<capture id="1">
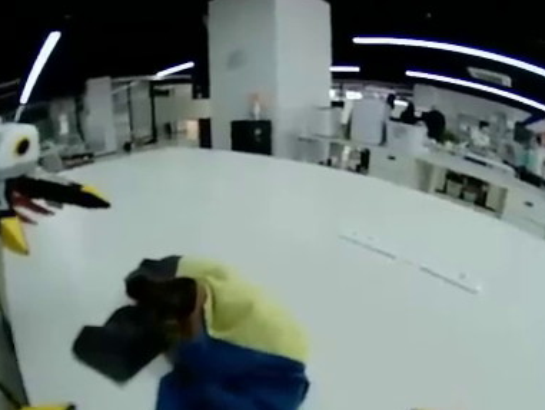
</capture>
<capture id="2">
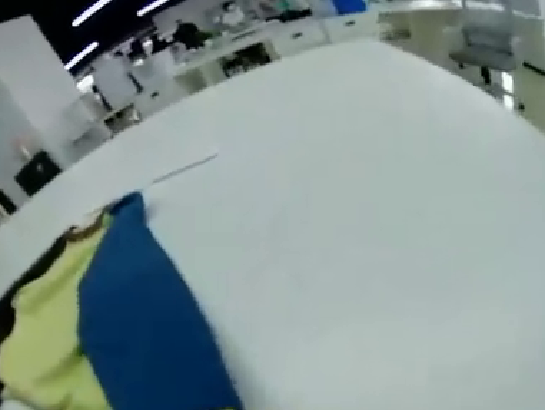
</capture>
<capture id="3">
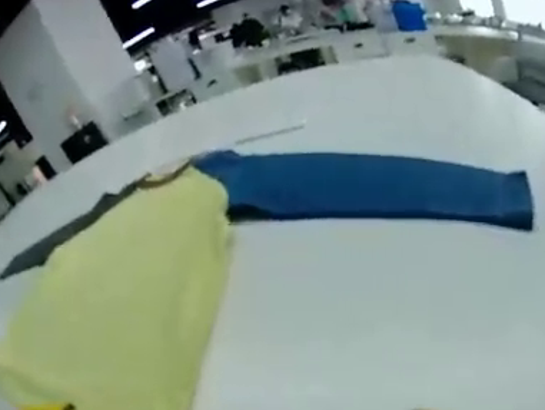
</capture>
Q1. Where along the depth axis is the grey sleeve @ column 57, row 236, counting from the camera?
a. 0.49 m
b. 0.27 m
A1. a

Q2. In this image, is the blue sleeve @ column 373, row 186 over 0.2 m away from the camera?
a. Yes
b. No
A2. a

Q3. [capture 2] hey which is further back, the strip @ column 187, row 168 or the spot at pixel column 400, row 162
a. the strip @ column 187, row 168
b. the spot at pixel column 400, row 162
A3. a

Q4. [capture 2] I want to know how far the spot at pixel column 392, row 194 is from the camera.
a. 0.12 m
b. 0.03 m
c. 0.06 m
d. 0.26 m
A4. d

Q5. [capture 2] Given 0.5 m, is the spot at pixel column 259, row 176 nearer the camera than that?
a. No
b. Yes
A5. b

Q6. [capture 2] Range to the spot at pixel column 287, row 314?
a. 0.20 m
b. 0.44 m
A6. a

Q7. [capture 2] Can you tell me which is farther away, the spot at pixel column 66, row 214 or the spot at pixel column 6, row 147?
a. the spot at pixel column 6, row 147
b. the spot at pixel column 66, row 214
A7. a

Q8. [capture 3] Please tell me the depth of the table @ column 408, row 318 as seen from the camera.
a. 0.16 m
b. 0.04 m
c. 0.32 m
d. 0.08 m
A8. a

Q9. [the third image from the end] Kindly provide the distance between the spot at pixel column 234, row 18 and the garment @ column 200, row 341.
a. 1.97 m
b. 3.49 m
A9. b

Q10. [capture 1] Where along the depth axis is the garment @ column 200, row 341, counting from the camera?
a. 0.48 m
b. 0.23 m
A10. b

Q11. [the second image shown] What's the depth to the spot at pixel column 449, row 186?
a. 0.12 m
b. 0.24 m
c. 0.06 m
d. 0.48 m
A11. b

